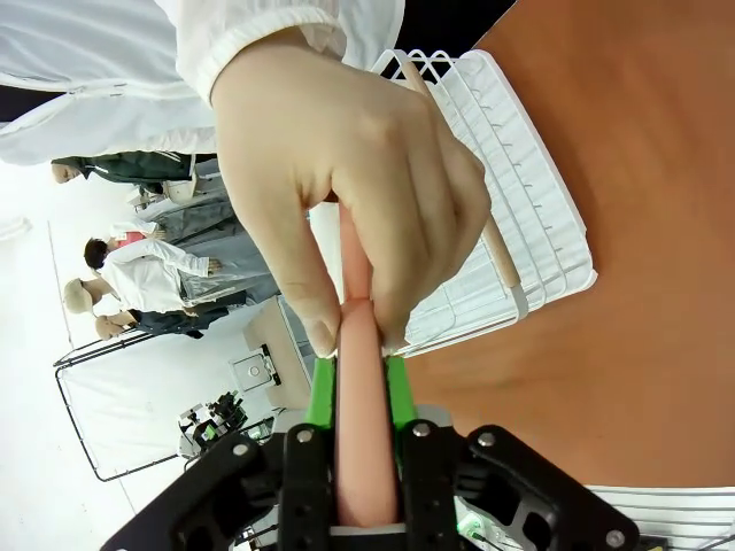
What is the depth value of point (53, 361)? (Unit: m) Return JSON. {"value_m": 3.26}
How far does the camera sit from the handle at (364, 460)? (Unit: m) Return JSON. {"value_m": 0.10}
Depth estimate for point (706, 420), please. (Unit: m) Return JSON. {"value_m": 0.32}
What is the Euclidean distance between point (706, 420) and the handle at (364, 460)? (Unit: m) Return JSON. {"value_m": 0.43}
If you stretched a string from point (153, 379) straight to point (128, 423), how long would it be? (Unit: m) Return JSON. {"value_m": 0.42}
